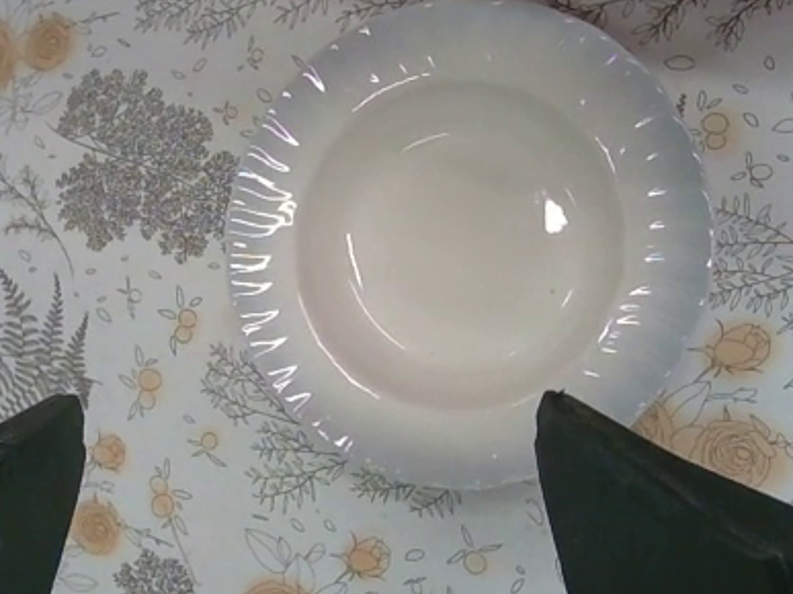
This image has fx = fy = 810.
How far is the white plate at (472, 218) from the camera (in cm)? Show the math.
Real size ≈ 18.0 cm
Opposite edges: (250, 355), (683, 125)
Size in the image = sqrt((683 - 250)^2 + (355 - 125)^2) = 490 px
Depth = focal length * real size / size in the image = 810 * 18.0 / 490 = 29.8 cm
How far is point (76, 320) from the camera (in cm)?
40.8
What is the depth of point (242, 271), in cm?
33.1
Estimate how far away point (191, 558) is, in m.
0.382
